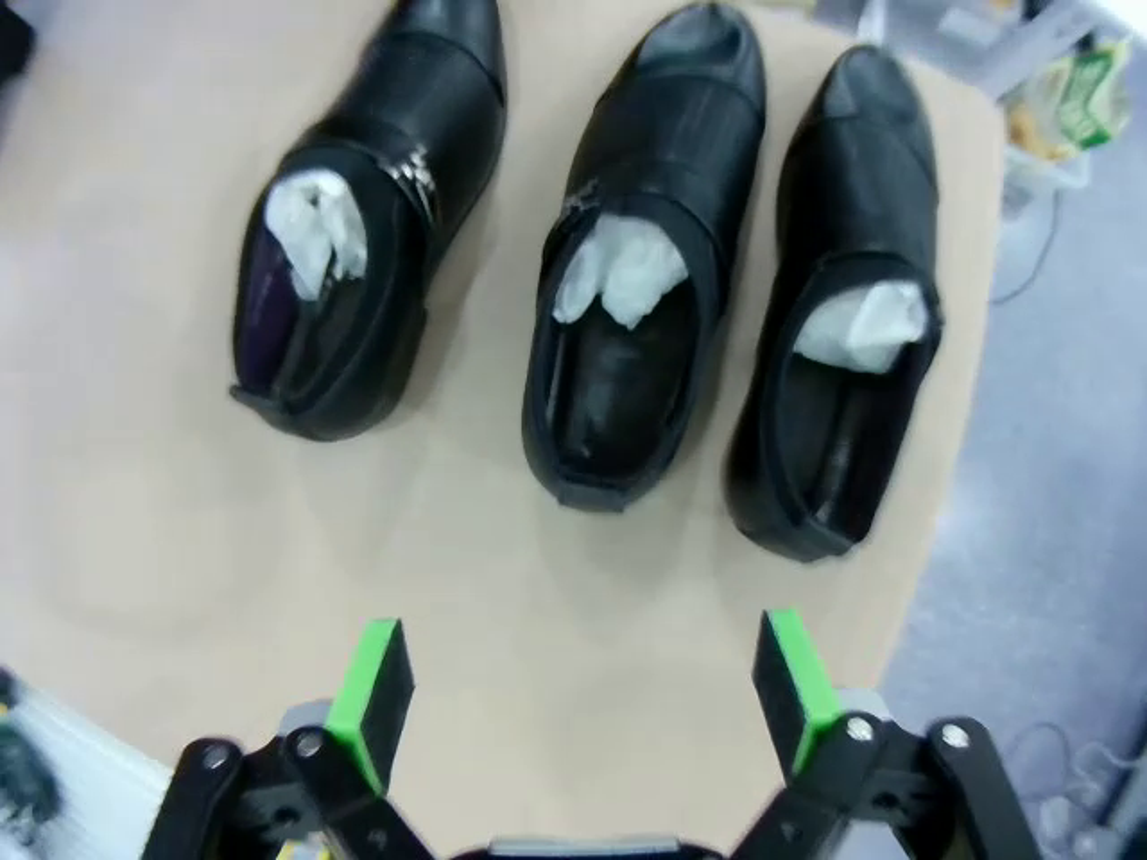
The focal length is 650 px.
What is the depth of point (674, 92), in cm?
27.6
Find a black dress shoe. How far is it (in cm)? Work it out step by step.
Pixel: (671, 142)
Edge pixels: (548, 234), (729, 272)
Span in the image = √((729 − 548)² + (272 − 234)²) = 185 px
True span ≈ 7.6 cm
Depth = focal length × true span ÷ span in the image = 650 × 7.6 ÷ 185 = 26.7 cm
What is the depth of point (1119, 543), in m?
1.164
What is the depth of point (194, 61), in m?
0.336
